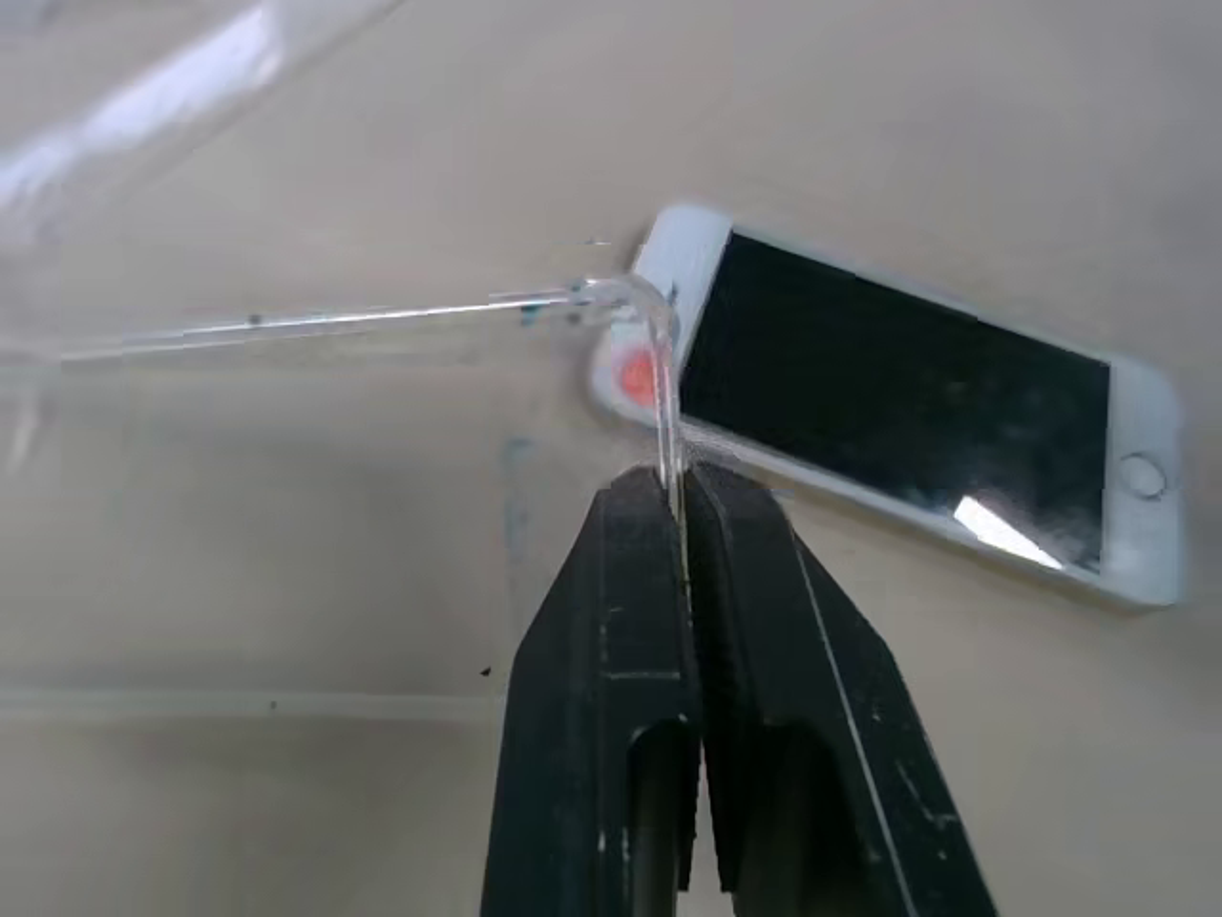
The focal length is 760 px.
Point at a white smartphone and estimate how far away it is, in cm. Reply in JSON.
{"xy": [1028, 447], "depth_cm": 15.2}
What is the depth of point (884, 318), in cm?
16.2
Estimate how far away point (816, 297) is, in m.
0.16
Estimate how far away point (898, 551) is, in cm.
14.1
